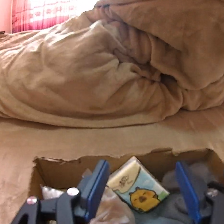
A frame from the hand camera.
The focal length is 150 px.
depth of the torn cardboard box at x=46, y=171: 16 centimeters
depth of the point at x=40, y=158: 16 centimeters
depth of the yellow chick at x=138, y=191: 15 centimeters
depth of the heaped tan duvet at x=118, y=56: 31 centimeters
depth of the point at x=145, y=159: 17 centimeters
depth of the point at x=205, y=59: 23 centimeters
